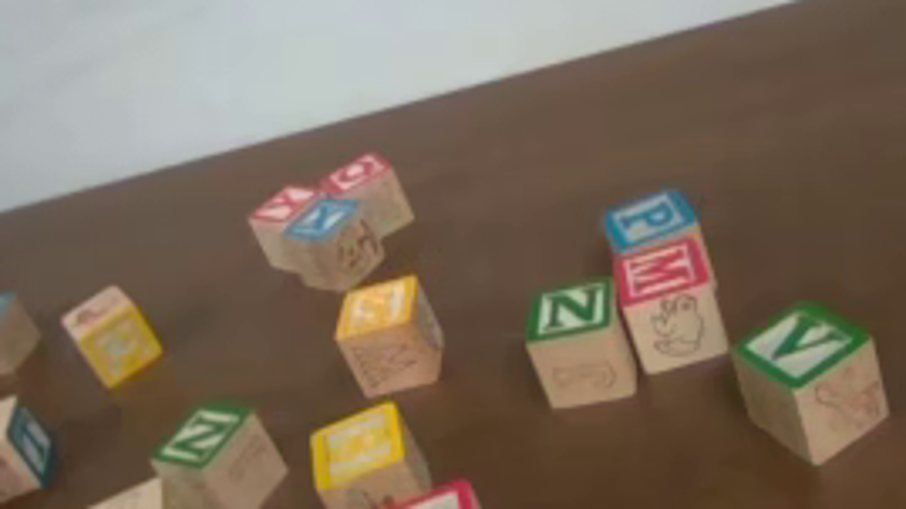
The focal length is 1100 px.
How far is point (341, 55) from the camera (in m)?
0.659
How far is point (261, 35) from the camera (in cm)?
66.2
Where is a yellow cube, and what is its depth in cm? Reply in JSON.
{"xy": [112, 335], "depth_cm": 50.2}
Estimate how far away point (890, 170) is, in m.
0.429
